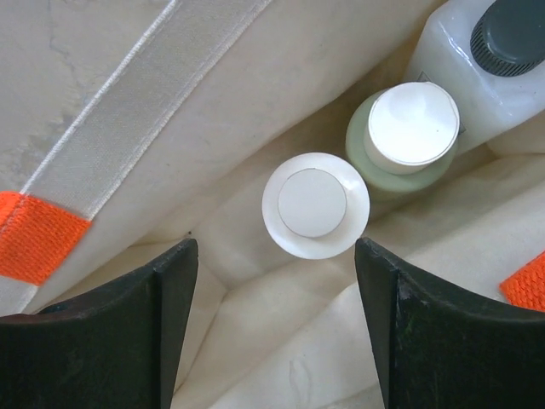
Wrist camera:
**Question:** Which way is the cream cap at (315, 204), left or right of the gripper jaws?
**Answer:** right

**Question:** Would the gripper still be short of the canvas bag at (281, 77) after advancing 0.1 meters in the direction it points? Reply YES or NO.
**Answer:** NO.

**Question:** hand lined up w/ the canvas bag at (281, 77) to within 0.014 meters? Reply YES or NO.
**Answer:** NO.

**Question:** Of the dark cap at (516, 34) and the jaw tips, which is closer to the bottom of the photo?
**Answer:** The jaw tips.

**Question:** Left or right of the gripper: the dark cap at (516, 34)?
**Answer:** right

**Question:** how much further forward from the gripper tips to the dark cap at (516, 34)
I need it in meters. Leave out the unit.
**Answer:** 0.078

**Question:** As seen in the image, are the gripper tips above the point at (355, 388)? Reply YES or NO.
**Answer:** YES.

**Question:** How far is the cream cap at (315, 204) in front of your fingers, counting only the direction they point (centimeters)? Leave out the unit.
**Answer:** 3.9

